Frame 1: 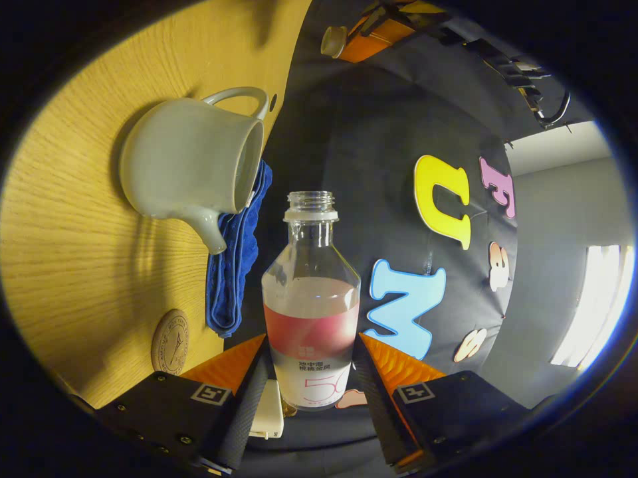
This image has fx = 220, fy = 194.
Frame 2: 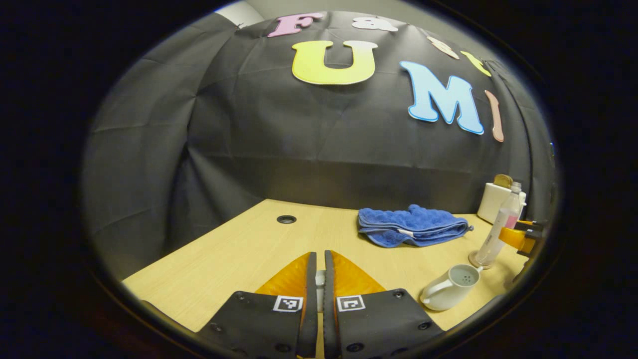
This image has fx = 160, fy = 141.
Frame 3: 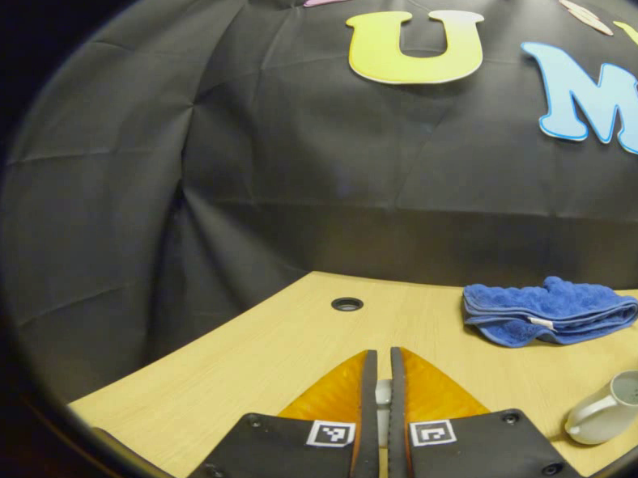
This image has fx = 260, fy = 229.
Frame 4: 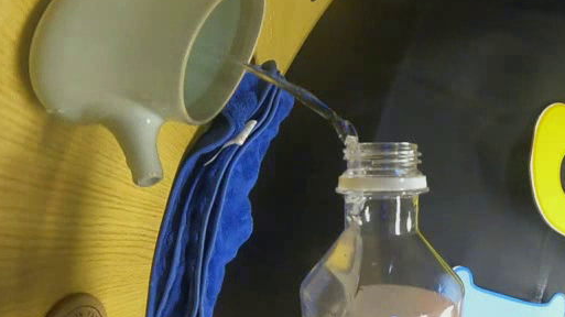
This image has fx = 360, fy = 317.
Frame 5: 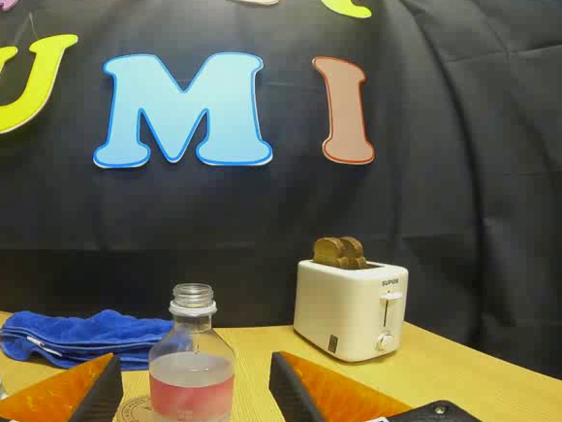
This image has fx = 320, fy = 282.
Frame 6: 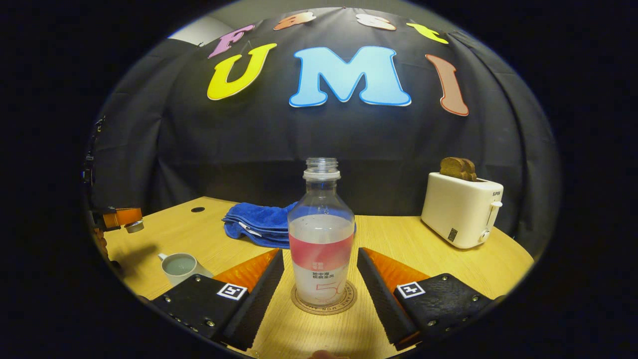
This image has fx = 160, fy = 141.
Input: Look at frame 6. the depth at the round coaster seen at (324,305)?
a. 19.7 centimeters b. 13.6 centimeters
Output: b.
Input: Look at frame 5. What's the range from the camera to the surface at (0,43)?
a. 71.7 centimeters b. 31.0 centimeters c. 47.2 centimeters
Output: c.
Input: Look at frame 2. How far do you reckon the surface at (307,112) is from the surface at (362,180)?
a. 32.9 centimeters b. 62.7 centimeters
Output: a.
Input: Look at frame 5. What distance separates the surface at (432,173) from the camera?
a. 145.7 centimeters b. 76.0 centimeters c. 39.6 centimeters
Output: b.
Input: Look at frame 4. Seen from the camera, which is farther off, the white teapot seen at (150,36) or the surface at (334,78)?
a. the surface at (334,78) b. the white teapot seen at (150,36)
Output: a.
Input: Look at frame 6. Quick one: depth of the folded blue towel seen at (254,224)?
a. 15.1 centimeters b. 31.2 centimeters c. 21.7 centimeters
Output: b.
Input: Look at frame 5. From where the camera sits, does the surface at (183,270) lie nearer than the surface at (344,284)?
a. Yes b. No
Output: b.
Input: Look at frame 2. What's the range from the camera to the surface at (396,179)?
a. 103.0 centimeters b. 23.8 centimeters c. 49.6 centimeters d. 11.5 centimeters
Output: c.
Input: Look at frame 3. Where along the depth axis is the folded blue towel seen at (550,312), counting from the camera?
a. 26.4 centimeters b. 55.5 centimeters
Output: a.
